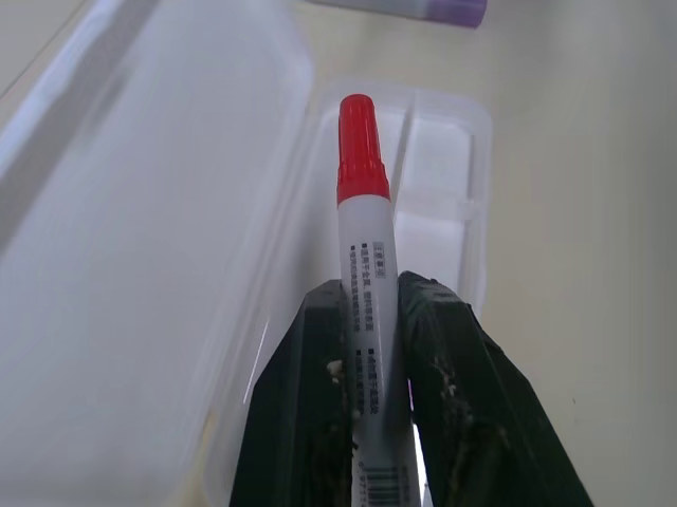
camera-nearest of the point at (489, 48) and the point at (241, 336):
the point at (241, 336)
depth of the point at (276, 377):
6.7 cm
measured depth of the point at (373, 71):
23.5 cm
